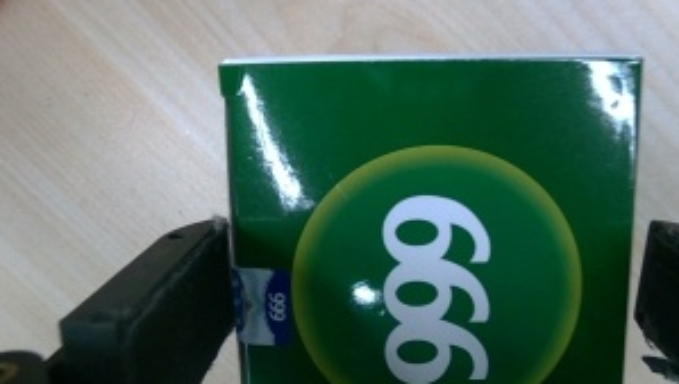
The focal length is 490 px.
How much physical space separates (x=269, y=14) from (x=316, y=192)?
0.102 m

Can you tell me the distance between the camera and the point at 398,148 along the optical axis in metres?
0.077

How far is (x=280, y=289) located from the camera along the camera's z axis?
0.082 meters

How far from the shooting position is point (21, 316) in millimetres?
186

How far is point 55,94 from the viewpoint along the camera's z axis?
17.4 centimetres

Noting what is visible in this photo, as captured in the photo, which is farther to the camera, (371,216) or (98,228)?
(98,228)

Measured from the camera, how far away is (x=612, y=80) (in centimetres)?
7.2

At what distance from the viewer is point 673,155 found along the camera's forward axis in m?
0.153

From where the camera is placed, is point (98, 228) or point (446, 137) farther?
point (98, 228)

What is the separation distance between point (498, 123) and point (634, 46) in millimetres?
109

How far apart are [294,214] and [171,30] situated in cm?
11.3

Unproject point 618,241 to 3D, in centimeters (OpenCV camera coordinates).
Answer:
(4.5, 0.8, 7.4)

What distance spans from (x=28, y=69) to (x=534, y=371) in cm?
17.9

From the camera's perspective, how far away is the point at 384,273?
0.079 m

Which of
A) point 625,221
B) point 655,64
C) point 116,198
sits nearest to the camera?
point 625,221

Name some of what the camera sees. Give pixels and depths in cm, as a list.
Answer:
- green box (432, 164): 7.7 cm

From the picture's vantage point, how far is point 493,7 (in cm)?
15.4

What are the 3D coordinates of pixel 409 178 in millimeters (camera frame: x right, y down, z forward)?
(11, -2, 77)
